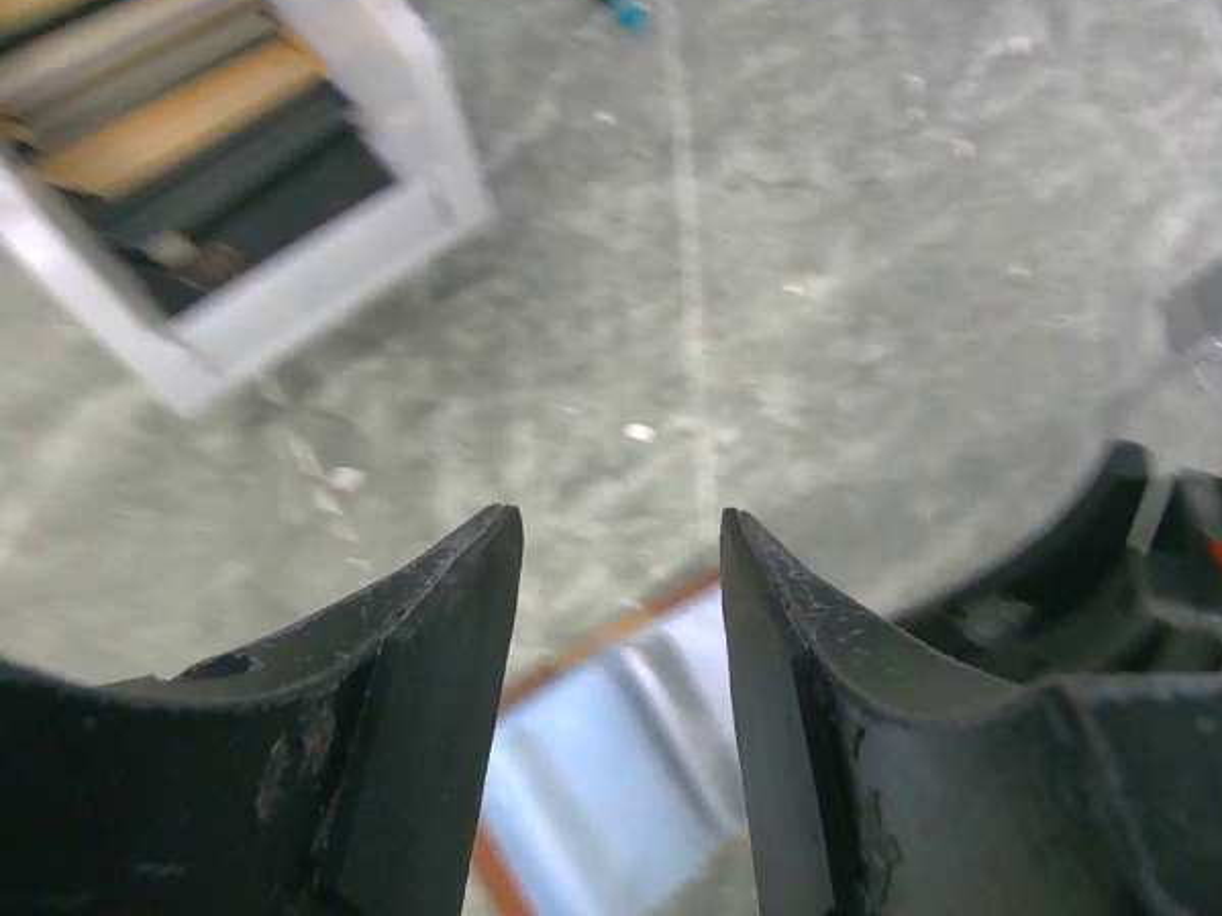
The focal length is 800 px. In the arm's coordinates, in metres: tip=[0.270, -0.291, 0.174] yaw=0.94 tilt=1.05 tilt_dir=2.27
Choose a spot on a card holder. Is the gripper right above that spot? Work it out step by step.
Card holder: pixel (166, 131)
Going straight down, the gripper lands at: (497, 534)
Offset right in the picture ≈ -0.114 m
Offset up in the picture ≈ 0.129 m
Picture right, in the arm's axes = (cos(yaw), sin(yaw)) = (cos(0.94), sin(0.94)) = (0.590, 0.808)
Picture up, in the arm's axes = (-sin(yaw), cos(yaw)) = (-0.808, 0.590)
Move = offset right × picture right + offset up × picture up = -0.114 × (0.590, 0.808) + 0.129 × (-0.808, 0.590) = (-0.171, -0.016) m
New position = tip + move = (0.270, -0.291) + (-0.171, -0.016) = (0.099, -0.307) m
Length of the move = √((-0.171)² + (-0.016)²) = 0.172 m
Lined up (within 0.02 m)? 0.172 ≥ 0.02, so no
